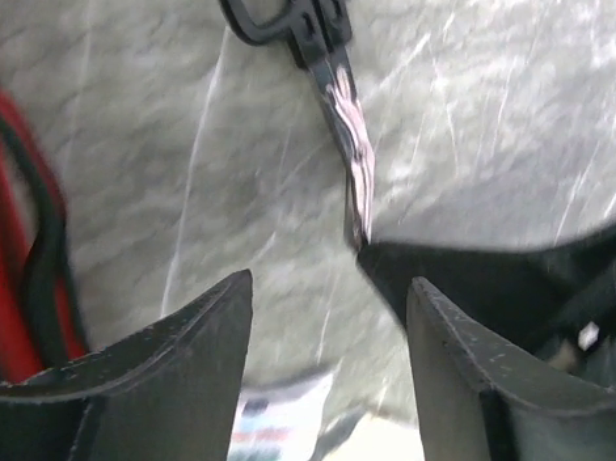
How far away from the viewer does the surface at 185,42 sit? The camera is separated from the surface at 185,42 by 171 mm.
Looking at this photo, what's the depth of the surface at 530,143? Judging by eye, the surface at 530,143 is 266 mm from the camera.
Estimate the distance between the camera and the surface at 363,105. The distance between the camera and the surface at 363,105 comes out to 210 mm.
Is the surface at 492,43 located more distant from the camera compared to the surface at 25,351? Yes or no? yes
How far is the surface at 600,457 from me, looking through this camera? The surface at 600,457 lies at roughly 41 mm from the camera.
